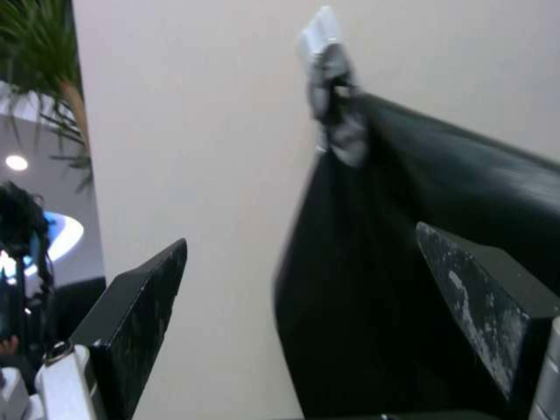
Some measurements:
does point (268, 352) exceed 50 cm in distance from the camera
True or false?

False

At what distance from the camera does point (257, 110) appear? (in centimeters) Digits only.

36.1

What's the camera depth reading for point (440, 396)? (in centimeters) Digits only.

20.8

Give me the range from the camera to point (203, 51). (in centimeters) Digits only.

42.3

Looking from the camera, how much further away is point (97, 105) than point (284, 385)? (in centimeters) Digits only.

29.9

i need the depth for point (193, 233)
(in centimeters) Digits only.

42.8

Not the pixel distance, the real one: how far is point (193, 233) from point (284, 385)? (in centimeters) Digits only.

21.0

